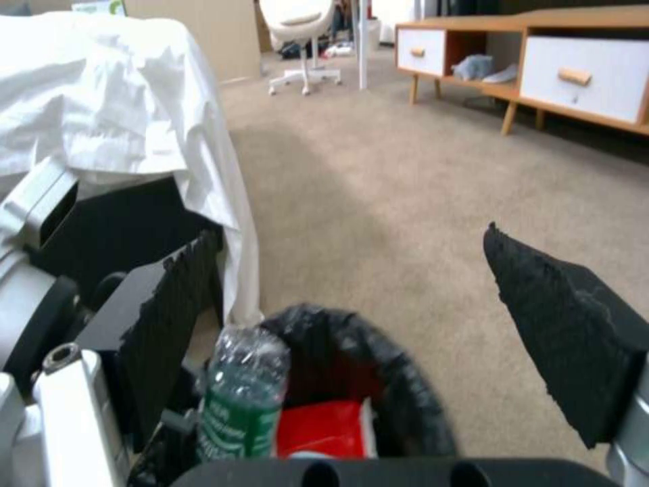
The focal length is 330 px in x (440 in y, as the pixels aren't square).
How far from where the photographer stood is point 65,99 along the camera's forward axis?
54.3cm

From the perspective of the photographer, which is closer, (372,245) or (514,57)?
(372,245)

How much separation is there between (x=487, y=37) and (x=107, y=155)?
6.265 feet

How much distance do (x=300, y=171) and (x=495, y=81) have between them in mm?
1010

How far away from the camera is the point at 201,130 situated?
0.631 meters

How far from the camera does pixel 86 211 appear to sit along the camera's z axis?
62.4cm

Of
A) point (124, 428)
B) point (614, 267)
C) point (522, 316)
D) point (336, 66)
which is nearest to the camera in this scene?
point (124, 428)

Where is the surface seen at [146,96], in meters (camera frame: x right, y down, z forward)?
(-0.327, -0.204, 0.597)

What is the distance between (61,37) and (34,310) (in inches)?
20.19

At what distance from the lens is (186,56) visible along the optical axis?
0.634 meters

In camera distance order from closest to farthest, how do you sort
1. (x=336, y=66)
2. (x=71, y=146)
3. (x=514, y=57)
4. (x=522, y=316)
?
(x=522, y=316) → (x=71, y=146) → (x=514, y=57) → (x=336, y=66)

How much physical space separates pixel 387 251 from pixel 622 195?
816mm

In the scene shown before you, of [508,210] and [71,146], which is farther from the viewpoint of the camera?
[508,210]

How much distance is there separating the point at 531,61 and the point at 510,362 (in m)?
1.160

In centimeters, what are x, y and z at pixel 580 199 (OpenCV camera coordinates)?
(85.7, -11.6, 110.1)

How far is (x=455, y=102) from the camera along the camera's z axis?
6.872 ft

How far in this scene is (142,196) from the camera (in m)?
0.633

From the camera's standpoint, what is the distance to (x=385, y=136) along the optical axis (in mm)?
1783

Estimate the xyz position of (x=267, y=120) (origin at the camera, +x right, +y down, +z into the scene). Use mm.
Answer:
(-407, -657, 2310)

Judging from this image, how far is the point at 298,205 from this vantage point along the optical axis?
4.272 feet

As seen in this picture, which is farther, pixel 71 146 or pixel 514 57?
pixel 514 57

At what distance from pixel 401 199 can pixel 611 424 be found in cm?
120.0

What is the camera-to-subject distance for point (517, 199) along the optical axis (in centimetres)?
114.8
